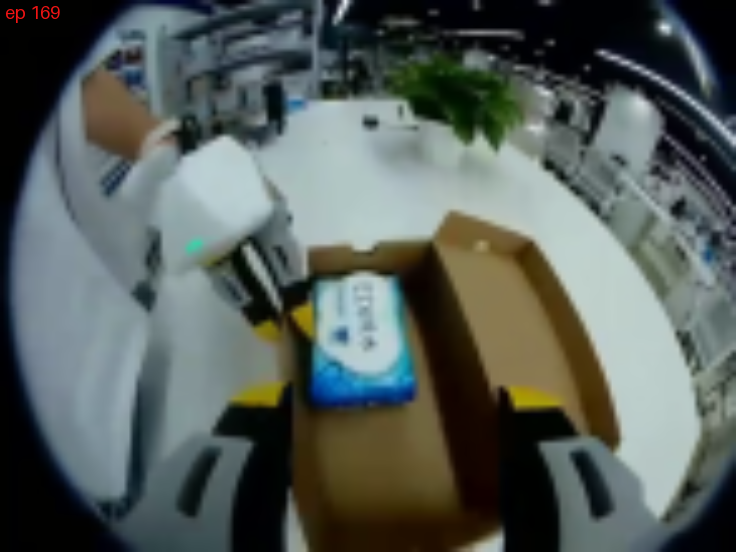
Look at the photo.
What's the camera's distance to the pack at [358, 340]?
The z-distance from the camera to the pack at [358, 340] is 8.4 inches.
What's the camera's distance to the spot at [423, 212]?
The camera sees the spot at [423, 212] at a depth of 17.9 inches.
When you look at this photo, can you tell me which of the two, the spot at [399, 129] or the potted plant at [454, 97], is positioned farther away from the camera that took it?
Of the two, the spot at [399, 129] and the potted plant at [454, 97], the farther is the spot at [399, 129].
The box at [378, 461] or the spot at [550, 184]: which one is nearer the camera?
For the box at [378, 461] versus the spot at [550, 184], closer to the camera is the box at [378, 461].
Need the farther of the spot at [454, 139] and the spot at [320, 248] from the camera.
For the spot at [454, 139] versus the spot at [320, 248], the deeper object is the spot at [454, 139].
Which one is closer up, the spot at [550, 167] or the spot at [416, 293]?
Depth-wise, of the spot at [550, 167] and the spot at [416, 293], the nearer is the spot at [416, 293].
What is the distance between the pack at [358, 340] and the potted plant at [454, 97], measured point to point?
The estimated distance from the potted plant at [454, 97] to the pack at [358, 340] is 21.9 inches.
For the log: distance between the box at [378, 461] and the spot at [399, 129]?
The distance separating the box at [378, 461] and the spot at [399, 129] is roughly 39.2 inches.
